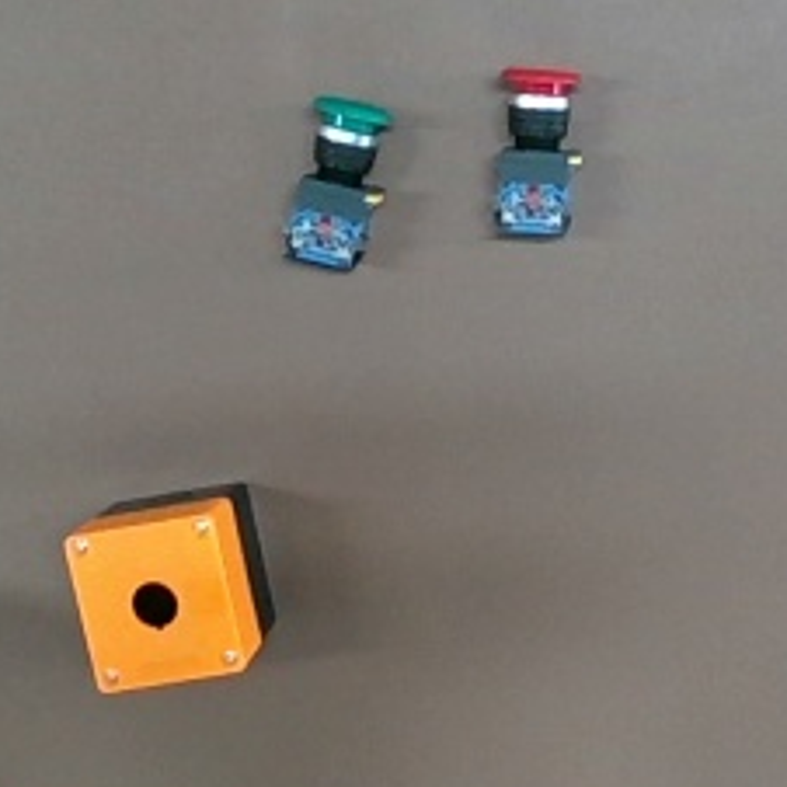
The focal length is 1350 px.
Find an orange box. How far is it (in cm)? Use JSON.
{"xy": [168, 572], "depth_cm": 62.3}
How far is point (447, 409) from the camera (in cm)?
67.6
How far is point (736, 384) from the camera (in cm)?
67.3
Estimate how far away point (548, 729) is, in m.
0.700
